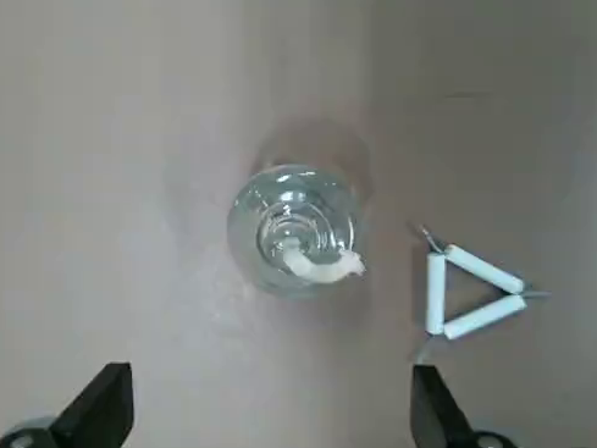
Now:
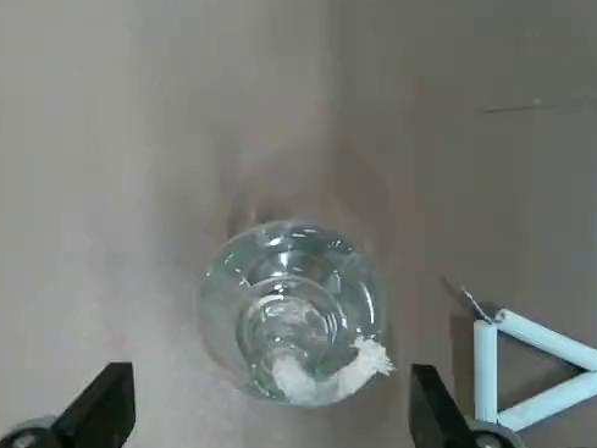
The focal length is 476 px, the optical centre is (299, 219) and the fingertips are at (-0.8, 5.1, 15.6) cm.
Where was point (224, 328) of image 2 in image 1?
[247, 237]
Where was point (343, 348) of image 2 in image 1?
[331, 253]
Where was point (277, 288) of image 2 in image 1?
[286, 208]
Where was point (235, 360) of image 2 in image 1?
[253, 262]
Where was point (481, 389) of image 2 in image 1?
[432, 304]
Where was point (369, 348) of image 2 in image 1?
[349, 255]
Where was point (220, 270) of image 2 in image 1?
[245, 201]
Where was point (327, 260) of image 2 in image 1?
[323, 197]
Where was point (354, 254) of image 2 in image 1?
[343, 192]
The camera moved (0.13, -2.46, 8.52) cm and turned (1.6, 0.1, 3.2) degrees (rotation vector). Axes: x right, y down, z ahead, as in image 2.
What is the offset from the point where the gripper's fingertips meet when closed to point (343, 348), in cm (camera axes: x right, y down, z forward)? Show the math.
Match in image 1: (331, 253)
Lens distortion: small
Corrected for the turn = (331, 253) rotated by (-1.6, -0.1, -3.2) degrees = (332, 265)
Parallax in y = 265 - 348 = -83 px
Pixels from centre = 265 - 219 = 46 px
Depth = (focal length · move down - pixels from centre · move ahead) / parallax = (476 · (-2.46) - 46 · 8.52) / (-83) = (-1170.96 - 391.92) / (-83) = -1562.88 / (-83) = 18.8 cm
Right of the camera = (x - centre x) · depth / focal length = (343 - 299) · 18.8 / 476 = 1.7 cm
Down from the camera = (y - centre y) · depth / focal length = (348 - 219) · 18.8 / 476 = 5.1 cm
Offset = (right, down, depth) - fingertips = (1.7, 5.1, 18.8) - (-0.8, 5.1, 15.6) = (2.5, 0.0, 3.2) cm
If I closed now, would that point be between the fingertips? no
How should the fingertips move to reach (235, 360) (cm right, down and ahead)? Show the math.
Match in image 1: (253, 262)
Lens distortion: small
Corrected for the turn = (253, 262) rotated by (-1.6, -0.1, -3.2) degrees = (255, 278)
Parallax in y = 278 - 360 = -82 px
Pixels from centre = 278 - 219 = 59 px
Depth = (focal length · move down - pixels from centre · move ahead) / parallax = (476 · (-2.46) - 59 · 8.52) / (-82) = (-1170.96 - 502.68) / (-82) = -1673.64 / (-82) = 20.4 cm
Right of the camera = (x - centre x) · depth / focal length = (235 - 299) · 20.4 / 476 = -2.7 cm
Down from the camera = (y - centre y) · depth / focal length = (360 - 219) · 20.4 / 476 = 6.0 cm
Offset = (right, down, depth) - fingertips = (-2.7, 6.0, 20.4) - (-0.8, 5.1, 15.6) = (-1.9, 0.9, 4.8) cm
If I closed now, would that point be between the fingertips? no
